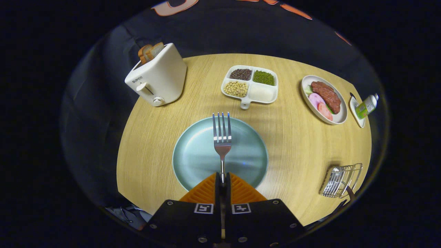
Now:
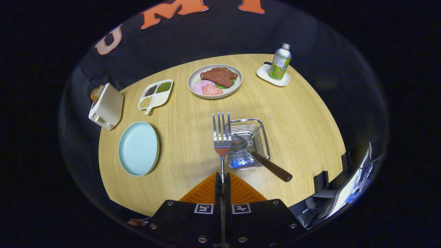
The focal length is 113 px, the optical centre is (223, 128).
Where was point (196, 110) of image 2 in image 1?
[309, 128]
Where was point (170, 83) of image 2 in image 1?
[272, 76]
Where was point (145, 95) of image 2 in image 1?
[231, 76]
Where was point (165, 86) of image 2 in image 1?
[265, 78]
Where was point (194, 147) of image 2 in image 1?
[302, 175]
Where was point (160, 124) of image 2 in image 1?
[262, 130]
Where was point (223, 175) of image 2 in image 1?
on the gripper
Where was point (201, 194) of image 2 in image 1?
on the gripper
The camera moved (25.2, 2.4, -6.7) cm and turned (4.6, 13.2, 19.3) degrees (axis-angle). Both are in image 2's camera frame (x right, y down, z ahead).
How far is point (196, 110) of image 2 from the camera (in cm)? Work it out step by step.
Match in image 1: (309, 128)
Lens distortion: too large to triangulate
Depth by eye ≈ 35.4 cm
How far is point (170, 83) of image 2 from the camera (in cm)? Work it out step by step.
Match in image 1: (272, 76)
Lens distortion: too large to triangulate
Depth by eye ≈ 41.8 cm
